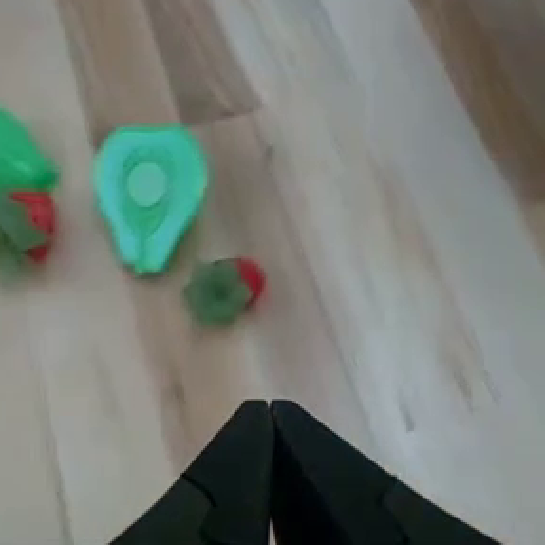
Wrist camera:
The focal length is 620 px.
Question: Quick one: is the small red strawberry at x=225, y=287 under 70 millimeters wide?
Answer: yes

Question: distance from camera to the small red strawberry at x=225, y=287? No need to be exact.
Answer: 25 centimeters

